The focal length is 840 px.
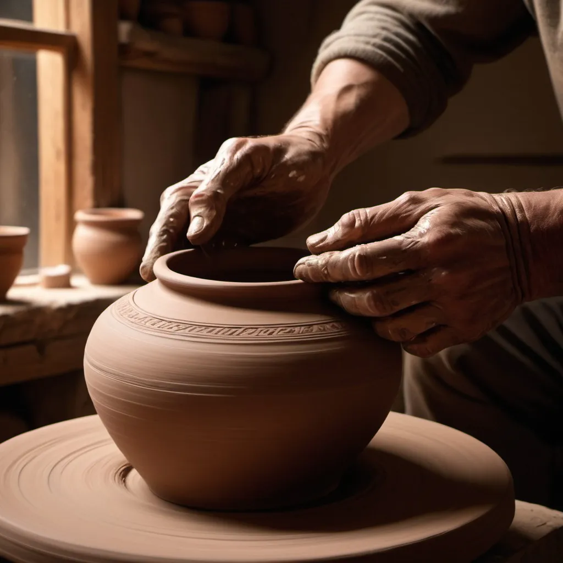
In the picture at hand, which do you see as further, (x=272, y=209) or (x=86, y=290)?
(x=86, y=290)

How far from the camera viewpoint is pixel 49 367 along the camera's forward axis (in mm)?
2566

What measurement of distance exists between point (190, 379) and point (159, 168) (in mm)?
2331

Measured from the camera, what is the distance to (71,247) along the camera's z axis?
301 centimetres

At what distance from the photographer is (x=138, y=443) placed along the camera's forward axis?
116cm

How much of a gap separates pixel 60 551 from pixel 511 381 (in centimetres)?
105

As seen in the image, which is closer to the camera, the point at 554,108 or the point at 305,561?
the point at 305,561

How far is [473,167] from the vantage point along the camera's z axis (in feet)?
10.1

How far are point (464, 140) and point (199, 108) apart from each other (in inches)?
44.3

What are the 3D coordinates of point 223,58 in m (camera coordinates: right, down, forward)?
(-0.23, -0.88, 3.27)

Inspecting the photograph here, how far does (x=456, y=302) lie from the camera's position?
119 cm

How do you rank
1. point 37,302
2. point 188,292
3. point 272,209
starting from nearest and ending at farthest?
point 188,292
point 272,209
point 37,302

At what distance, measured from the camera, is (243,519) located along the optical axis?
1138 mm

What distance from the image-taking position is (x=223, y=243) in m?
1.53

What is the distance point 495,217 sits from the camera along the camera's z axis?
4.11 feet

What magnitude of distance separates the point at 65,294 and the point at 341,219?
5.44 feet

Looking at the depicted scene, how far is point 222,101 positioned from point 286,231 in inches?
76.6

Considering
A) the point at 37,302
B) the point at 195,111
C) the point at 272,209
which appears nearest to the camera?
the point at 272,209

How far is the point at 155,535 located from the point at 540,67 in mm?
2364

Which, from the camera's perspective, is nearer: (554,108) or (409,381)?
(409,381)

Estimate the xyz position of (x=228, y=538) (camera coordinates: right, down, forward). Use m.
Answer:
(-0.07, 0.33, 1.07)

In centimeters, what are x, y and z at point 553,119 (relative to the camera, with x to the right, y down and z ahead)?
(94, -56, 288)

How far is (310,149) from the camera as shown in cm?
170
